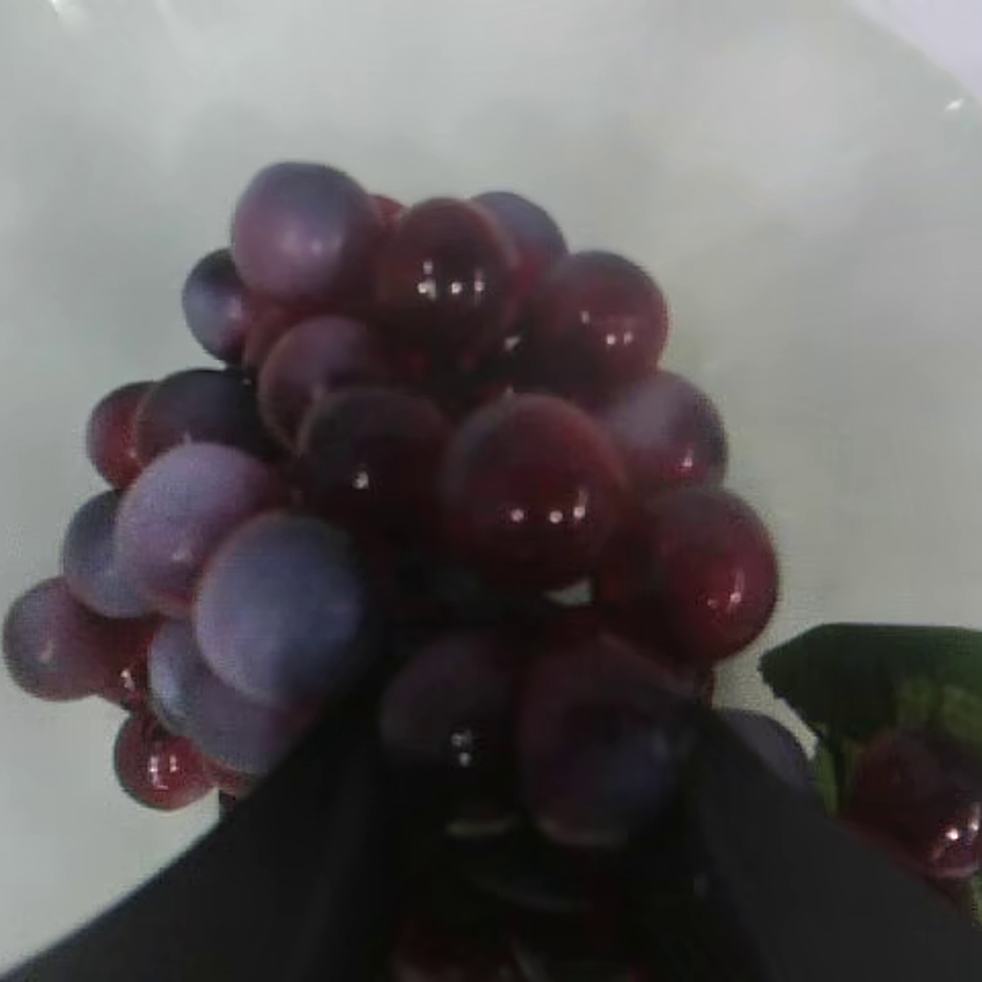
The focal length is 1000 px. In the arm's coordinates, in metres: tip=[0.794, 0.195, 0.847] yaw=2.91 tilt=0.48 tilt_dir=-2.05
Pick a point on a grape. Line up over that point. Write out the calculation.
Grape: at (203, 489)
Spot straight below the gripper: (516, 723)
Gap right in the picture: about -0.035 m
Gap up in the picture: about 0.027 m
Picture right, in the arm's axes = (cos(yaw), sin(yaw)) = (cos(2.91), sin(2.91)) = (-0.973, 0.230)
Picture up, in the arm's axes = (-sin(yaw), cos(yaw)) = (-0.230, -0.973)
Move = gap right * picture right + gap up * picture up = -0.035 * (-0.973, 0.230) + 0.027 * (-0.230, -0.973) = (0.028, -0.034) m
New position = tip + move = (0.794, 0.195) + (0.028, -0.034) = (0.822, 0.161) m
Length of the move = sqrt(0.028^2 + (-0.034)^2) = 0.044 m
Already lined up (within 0.02 m)? 0.044 >= 0.02, so no
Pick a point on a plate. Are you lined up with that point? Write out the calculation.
Plate: at (890, 326)
Spot straight below the gripper: (516, 723)
Gap right in the picture: about 0.077 m
Gap up in the picture: about 0.063 m
Picture right, in the arm's axes = (cos(yaw), sin(yaw)) = (cos(2.91), sin(2.91)) = (-0.973, 0.230)
Picture up, in the arm's axes = (-sin(yaw), cos(yaw)) = (-0.230, -0.973)
Move = gap right * picture right + gap up * picture up = 0.077 * (-0.973, 0.230) + 0.063 * (-0.230, -0.973) = (-0.089, -0.044) m
New position = tip + move = (0.794, 0.195) + (-0.089, -0.044) = (0.705, 0.151) m
Length of the move = sqrt((-0.089)^2 + (-0.044)^2) = 0.099 m
Lined up (within 0.02 m)? 0.099 >= 0.02, so no
